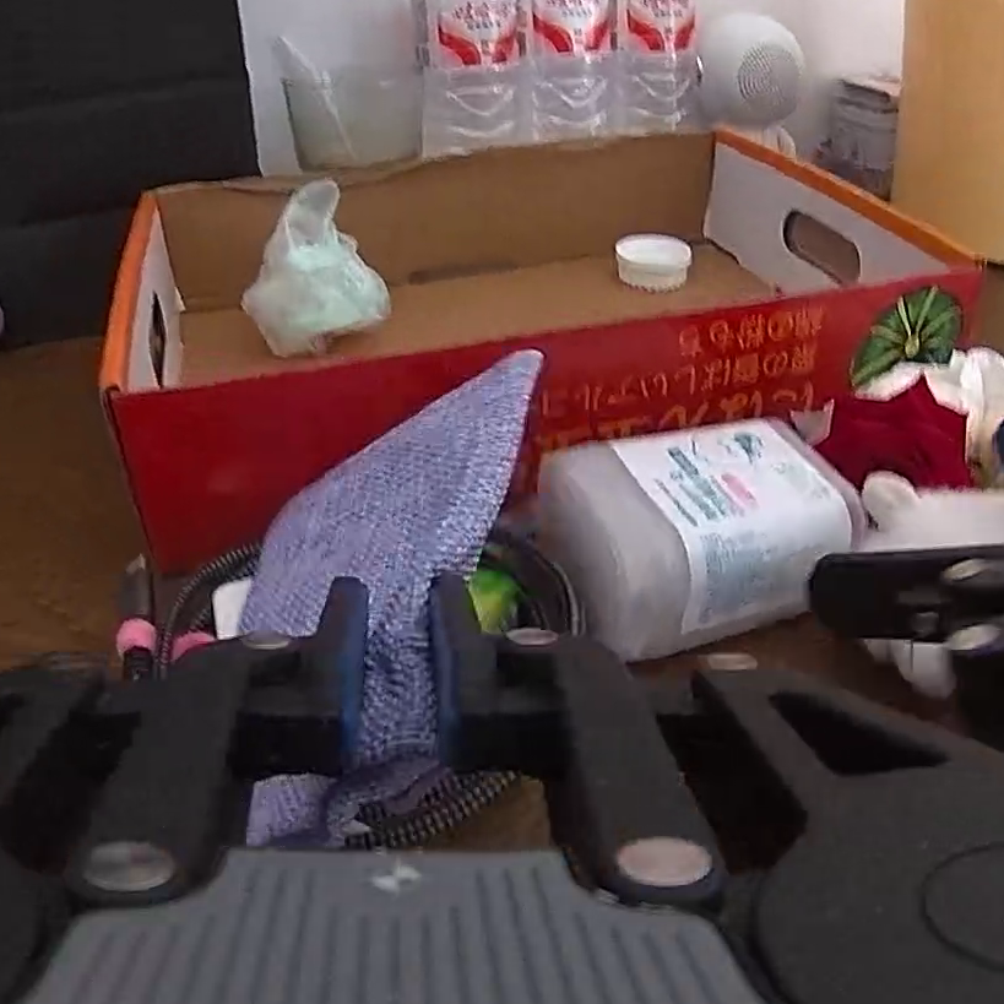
depth of the cardboard box seen at (x=495, y=251): 50 centimeters
distance between the plastic bag seen at (x=318, y=289) and the small white lid seen at (x=651, y=262): 18 centimeters
width across the plastic bag seen at (x=318, y=289): 6 centimeters
